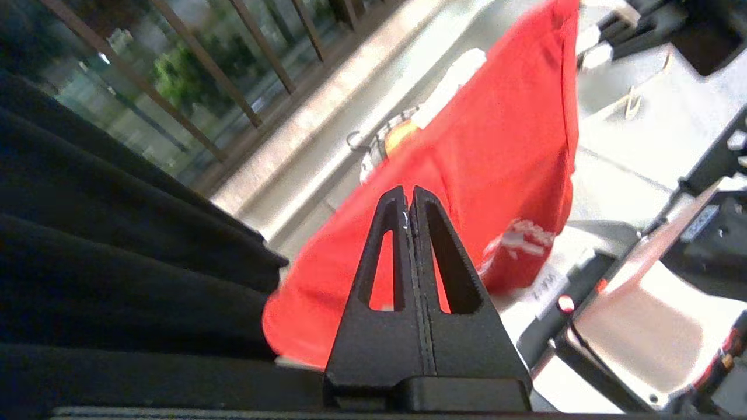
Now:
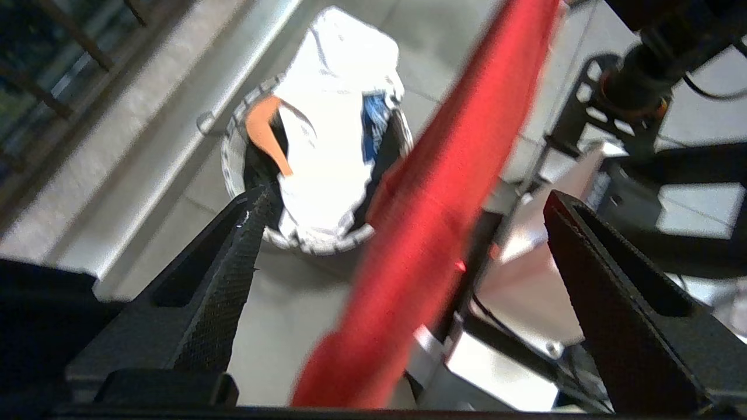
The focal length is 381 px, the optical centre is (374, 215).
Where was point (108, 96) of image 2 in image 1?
[287, 113]
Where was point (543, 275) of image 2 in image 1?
[634, 295]
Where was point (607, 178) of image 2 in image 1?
[717, 210]
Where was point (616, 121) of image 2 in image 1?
out of view
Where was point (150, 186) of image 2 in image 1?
[302, 187]
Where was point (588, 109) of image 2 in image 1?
[741, 158]
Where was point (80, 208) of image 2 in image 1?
[252, 195]
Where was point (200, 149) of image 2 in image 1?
[346, 162]
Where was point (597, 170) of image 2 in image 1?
[709, 203]
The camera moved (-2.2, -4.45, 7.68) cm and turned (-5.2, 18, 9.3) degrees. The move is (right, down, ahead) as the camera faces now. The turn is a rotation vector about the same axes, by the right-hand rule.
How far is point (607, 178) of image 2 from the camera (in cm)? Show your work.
In image 1: (717, 210)
Lens distortion: small
Without the rotation = (717, 210) rotated by (5.2, -18, -9.3) degrees = (540, 142)
Shift in x = 540 - 607 = -67 px
Pixels from centre = 540 - 374 = 166 px
Depth = (focal length × move right - pixels from centre × move ahead) / shift = (381 × (-2.2) - 166 × 7.68) / (-67) = (-838.2 - 1274.88) / (-67) = -2113.08 / (-67) = 31.5 cm
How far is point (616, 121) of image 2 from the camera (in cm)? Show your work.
In image 1: out of view, so can't triangulate
Estimated depth ≈ 60.8 cm
